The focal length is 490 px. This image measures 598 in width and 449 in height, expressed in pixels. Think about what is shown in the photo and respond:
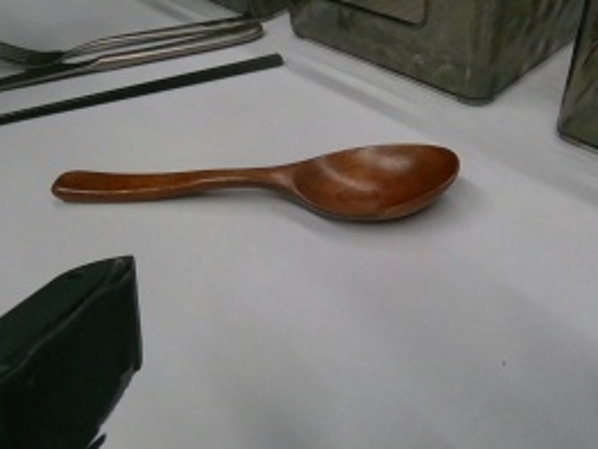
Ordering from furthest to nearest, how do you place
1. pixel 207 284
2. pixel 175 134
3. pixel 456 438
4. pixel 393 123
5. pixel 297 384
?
pixel 175 134, pixel 393 123, pixel 207 284, pixel 297 384, pixel 456 438

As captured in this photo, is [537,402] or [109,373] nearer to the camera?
[109,373]

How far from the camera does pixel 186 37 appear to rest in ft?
1.130

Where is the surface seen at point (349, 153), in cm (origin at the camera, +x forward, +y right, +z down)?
(20.3, 2.1, -2.9)

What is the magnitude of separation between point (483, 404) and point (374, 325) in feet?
0.135

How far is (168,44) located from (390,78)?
15.9 cm

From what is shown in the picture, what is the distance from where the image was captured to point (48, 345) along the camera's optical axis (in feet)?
0.204

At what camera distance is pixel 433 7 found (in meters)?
0.224

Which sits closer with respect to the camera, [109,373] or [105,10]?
[109,373]

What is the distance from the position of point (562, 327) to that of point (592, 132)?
95mm

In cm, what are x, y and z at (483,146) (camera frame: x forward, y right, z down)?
(21.5, 8.2, -3.4)

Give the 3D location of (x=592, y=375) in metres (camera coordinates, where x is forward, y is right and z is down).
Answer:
(0.136, 0.084, 0.043)

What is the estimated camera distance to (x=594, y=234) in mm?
170

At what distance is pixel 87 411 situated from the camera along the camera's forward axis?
71 mm

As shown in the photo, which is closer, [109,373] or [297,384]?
[109,373]

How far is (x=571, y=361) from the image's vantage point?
14.0cm

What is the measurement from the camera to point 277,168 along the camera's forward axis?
0.684 ft

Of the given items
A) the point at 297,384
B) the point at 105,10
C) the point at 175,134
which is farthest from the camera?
the point at 105,10

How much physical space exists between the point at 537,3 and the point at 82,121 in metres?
0.247

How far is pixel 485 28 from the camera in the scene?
8.40 inches

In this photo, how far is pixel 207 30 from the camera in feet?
1.140

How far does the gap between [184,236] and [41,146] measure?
0.127m

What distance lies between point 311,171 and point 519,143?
9.3 cm
